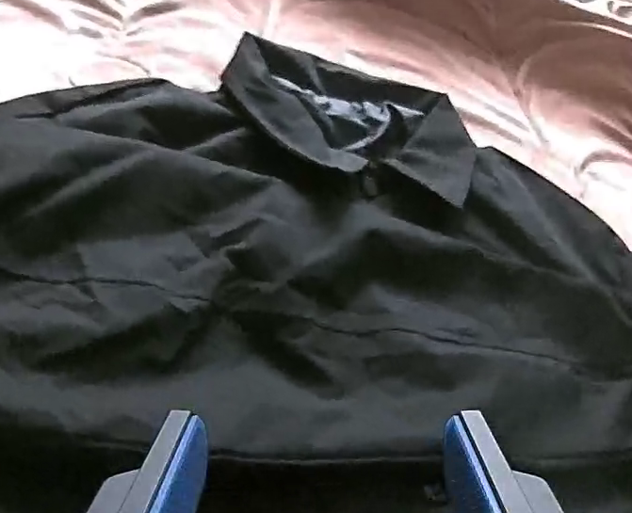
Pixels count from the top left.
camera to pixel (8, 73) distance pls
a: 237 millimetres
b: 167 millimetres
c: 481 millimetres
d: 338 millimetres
d: 338 millimetres
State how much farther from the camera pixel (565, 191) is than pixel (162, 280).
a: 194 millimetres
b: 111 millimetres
a: 194 millimetres
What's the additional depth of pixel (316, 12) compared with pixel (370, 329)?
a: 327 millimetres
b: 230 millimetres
b: 230 millimetres
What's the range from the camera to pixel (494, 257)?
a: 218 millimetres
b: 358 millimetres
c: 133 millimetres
b: 358 millimetres
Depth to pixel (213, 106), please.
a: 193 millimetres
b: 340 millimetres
b: 340 millimetres
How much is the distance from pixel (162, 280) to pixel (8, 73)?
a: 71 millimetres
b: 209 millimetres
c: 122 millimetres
b: 209 millimetres
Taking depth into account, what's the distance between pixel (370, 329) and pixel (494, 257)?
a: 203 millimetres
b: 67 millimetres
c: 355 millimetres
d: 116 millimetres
d: 116 millimetres
